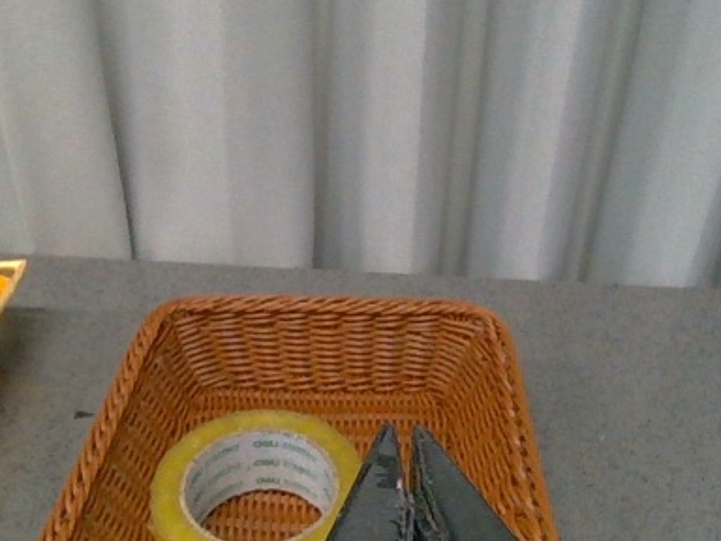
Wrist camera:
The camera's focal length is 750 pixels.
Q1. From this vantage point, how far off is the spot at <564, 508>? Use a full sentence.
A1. From the viewpoint of this photo, the spot at <564, 508> is 44.9 centimetres away.

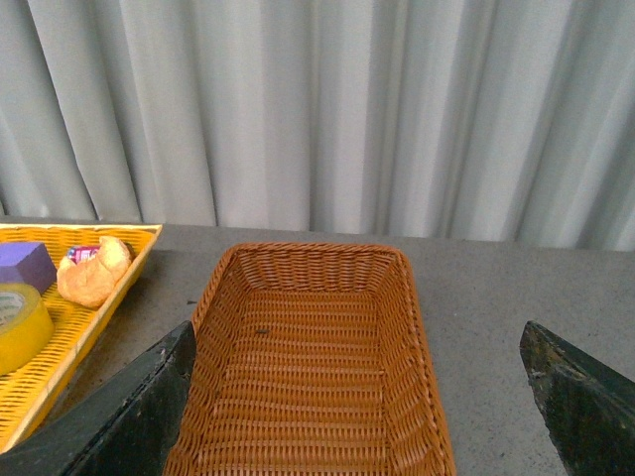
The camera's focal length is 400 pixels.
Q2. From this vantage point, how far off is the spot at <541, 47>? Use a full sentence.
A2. From the viewpoint of this photo, the spot at <541, 47> is 52.7 centimetres away.

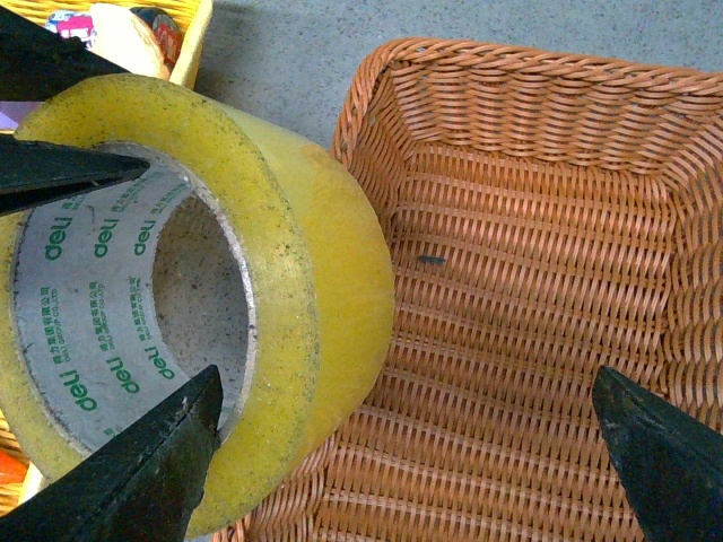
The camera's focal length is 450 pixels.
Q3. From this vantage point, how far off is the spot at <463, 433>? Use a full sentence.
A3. From the viewpoint of this photo, the spot at <463, 433> is 24.7 centimetres away.

